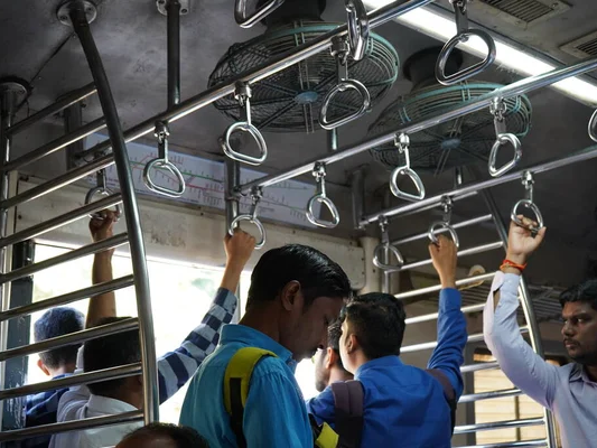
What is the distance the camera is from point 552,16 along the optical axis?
3680mm

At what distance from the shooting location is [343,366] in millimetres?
3915

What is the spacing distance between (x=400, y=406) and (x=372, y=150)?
1.40 meters

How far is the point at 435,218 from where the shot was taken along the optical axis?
635 cm

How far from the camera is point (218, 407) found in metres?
2.24

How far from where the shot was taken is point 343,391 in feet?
10.8

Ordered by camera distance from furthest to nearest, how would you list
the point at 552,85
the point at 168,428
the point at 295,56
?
the point at 552,85
the point at 295,56
the point at 168,428

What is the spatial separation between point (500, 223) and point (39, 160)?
246cm

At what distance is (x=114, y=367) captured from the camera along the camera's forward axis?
9.80 feet

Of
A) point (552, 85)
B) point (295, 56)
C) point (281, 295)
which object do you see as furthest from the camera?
point (552, 85)

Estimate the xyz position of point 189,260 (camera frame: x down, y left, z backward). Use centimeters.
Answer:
(20, 60, -486)

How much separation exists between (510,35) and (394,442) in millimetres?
1794

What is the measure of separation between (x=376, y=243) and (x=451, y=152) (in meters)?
1.63

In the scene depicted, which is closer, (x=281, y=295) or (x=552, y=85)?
(x=281, y=295)

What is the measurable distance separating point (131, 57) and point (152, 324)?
1666mm

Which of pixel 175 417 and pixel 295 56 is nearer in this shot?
pixel 295 56

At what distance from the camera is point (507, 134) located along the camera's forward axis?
127 inches

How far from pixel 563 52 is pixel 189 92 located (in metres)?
1.83

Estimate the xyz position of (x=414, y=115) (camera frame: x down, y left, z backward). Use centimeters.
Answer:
(-47, -51, -385)

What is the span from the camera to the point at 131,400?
10.9 feet

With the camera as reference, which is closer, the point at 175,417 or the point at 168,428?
the point at 168,428

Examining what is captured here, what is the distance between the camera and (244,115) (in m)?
3.33

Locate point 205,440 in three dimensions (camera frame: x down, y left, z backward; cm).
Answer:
(50, 21, -204)
